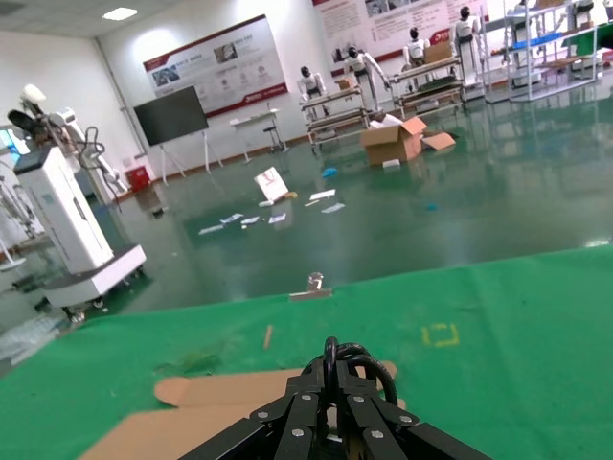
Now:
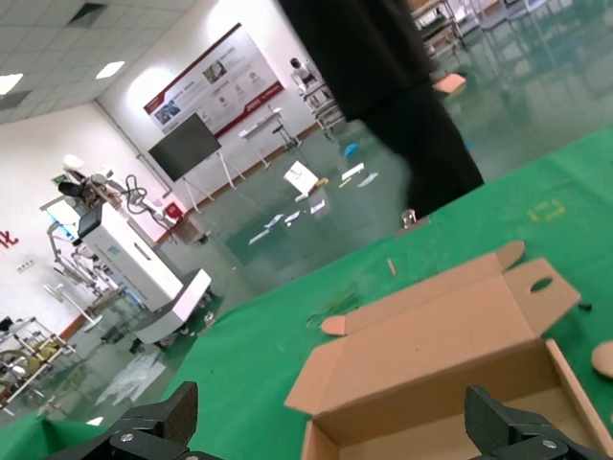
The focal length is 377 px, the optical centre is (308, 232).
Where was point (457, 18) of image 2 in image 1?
[466, 83]
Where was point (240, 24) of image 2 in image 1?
[265, 16]
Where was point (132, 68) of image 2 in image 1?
[144, 20]
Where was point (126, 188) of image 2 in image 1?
[84, 139]
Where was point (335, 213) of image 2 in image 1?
[293, 229]
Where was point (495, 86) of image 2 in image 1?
[482, 157]
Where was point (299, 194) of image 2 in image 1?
[265, 199]
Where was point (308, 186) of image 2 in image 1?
[276, 195]
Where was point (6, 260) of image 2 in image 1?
out of view
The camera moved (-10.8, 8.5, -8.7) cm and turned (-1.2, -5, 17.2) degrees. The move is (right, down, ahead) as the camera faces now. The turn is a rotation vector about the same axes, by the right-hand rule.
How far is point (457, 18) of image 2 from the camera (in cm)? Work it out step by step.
In image 1: (466, 83)
Lens distortion: small
Corrected for the turn = (466, 83) rotated by (1.2, 5, -17.2) degrees = (452, 21)
Shift in x = 452 - 457 = -5 px, too small to triangulate
Estimated depth ≈ 620.1 cm
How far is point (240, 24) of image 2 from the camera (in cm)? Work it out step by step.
In image 1: (265, 16)
Lens distortion: small
Corrected for the turn = (265, 16) rotated by (1.2, 5, -17.2) degrees = (234, 26)
Shift in x = 234 - 240 = -6 px, too small to triangulate
Estimated depth ≈ 685.4 cm
